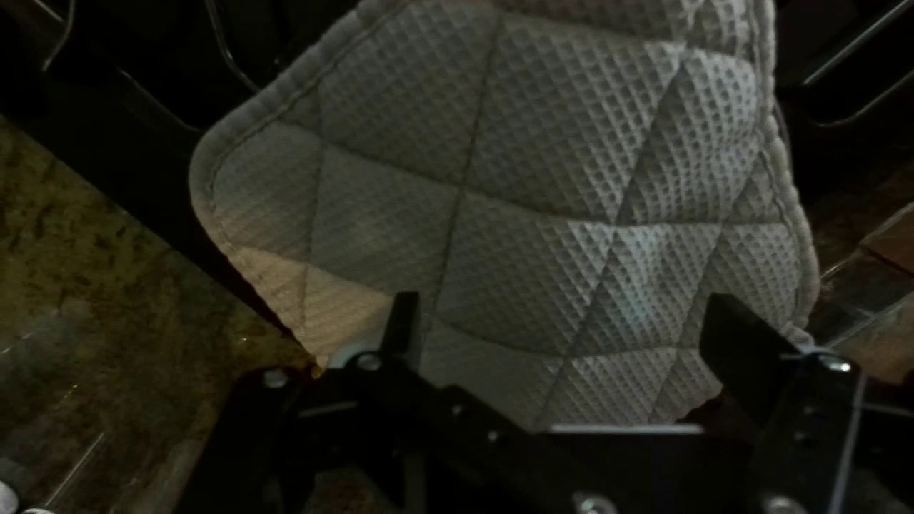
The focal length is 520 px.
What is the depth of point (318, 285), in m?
0.19
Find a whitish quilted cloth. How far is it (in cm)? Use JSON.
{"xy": [505, 155], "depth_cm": 15.4}
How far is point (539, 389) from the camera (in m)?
0.20
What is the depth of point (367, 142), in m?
0.16
